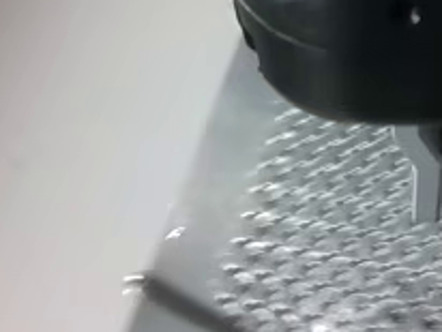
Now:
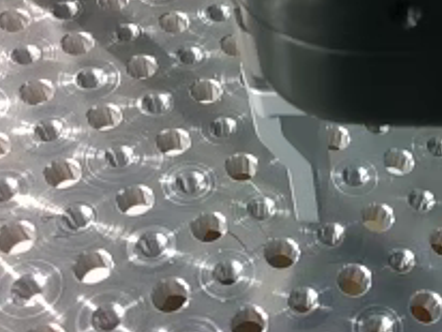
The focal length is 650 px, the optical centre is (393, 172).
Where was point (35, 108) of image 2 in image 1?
out of view
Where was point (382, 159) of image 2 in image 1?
out of view
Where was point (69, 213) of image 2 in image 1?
out of view
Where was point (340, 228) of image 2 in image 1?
out of view
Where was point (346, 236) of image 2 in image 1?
out of view
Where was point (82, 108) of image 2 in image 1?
out of view
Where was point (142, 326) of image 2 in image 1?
out of view
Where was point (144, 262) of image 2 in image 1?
out of view
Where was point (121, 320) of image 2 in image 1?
out of view
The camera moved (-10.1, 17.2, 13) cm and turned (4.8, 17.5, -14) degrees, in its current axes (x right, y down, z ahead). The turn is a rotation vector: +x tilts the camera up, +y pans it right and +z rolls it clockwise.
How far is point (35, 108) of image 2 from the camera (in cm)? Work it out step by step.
In image 1: out of view, so can't triangulate
Estimated depth ≈ 17.9 cm
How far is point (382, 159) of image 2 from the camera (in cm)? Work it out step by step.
In image 1: out of view, so can't triangulate
Estimated depth ≈ 19.1 cm
